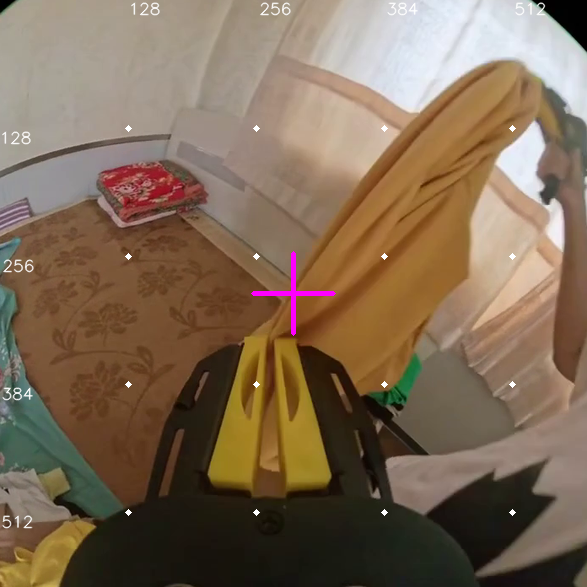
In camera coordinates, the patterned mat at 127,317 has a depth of 35 inches.
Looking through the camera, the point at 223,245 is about 58 inches away.
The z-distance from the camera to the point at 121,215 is 45 inches.
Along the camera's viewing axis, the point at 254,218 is 54 inches out.
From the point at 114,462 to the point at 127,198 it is 54 inches.
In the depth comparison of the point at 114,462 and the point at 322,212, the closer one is the point at 114,462.
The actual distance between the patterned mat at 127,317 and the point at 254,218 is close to 34 inches.
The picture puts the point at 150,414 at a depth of 27 inches.
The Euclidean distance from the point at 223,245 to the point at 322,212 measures 27 inches.
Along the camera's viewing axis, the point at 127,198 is 47 inches out.
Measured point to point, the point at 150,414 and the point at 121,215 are 45 inches apart.
